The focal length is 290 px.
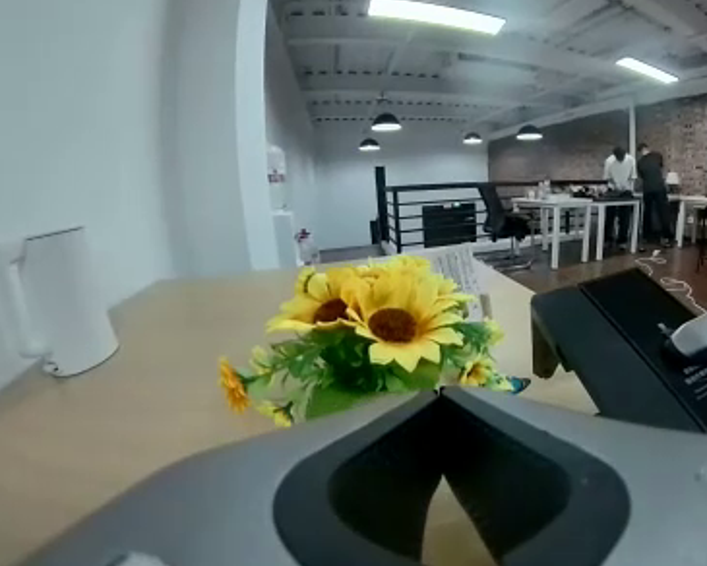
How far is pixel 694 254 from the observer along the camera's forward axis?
2.061 m

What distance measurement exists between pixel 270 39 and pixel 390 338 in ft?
10.324

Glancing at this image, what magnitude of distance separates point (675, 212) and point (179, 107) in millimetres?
5575

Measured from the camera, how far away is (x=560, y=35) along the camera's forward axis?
2.231m

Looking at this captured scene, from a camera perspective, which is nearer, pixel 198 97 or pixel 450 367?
pixel 450 367

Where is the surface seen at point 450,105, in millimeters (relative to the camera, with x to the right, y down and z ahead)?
(1642, -3239, 4479)

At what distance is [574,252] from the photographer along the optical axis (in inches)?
118.46

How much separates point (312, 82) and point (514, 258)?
13.751ft

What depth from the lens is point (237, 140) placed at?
106.4cm

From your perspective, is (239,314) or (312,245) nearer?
(239,314)

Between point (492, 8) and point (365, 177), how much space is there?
3411mm

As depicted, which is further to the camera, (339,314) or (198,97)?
(198,97)

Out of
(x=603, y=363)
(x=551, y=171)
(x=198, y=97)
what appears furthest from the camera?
(x=551, y=171)

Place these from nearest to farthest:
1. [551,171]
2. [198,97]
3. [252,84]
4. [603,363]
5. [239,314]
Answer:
[603,363] → [239,314] → [198,97] → [252,84] → [551,171]

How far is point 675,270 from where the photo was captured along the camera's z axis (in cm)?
186.5

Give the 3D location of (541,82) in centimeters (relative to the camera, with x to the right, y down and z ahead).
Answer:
(268.0, -300.7, 309.1)

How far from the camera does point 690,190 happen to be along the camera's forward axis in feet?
7.420

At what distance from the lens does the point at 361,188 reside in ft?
16.818

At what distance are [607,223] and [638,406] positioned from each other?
4.586 metres

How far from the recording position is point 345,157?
4994 mm

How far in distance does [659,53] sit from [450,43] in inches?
124.97

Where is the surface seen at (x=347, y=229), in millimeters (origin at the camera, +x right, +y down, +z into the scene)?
(-123, -969, 5341)

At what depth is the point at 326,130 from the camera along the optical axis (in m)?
4.892
